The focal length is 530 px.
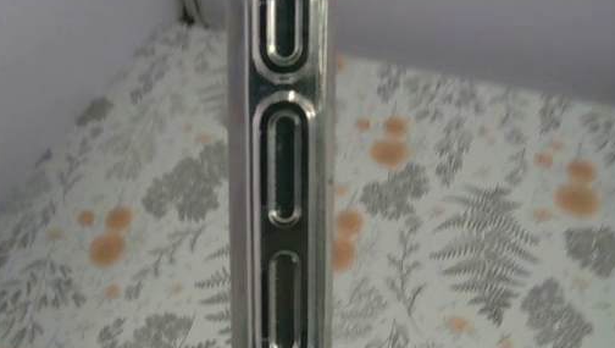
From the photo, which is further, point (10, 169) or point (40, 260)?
point (10, 169)

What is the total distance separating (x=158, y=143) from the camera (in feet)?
2.094

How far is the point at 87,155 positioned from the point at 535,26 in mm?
561

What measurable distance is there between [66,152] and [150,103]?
12.3cm

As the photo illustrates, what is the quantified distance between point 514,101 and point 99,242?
1.644 feet

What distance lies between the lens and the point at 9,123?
58.0 cm

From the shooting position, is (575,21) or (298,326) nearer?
(298,326)

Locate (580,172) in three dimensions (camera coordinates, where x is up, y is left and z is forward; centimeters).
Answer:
(0.0, -28.5, 57.4)

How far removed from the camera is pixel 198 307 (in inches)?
19.43

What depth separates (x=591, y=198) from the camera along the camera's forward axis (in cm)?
55.2

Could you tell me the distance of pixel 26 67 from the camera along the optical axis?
0.586m

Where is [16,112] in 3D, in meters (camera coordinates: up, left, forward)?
(0.070, 0.333, 0.586)

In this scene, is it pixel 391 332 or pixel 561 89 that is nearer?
pixel 391 332

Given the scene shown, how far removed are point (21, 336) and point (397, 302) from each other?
1.188ft

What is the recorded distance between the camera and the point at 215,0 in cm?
81.1

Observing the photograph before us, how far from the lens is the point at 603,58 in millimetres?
659

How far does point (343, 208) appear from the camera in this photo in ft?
1.840
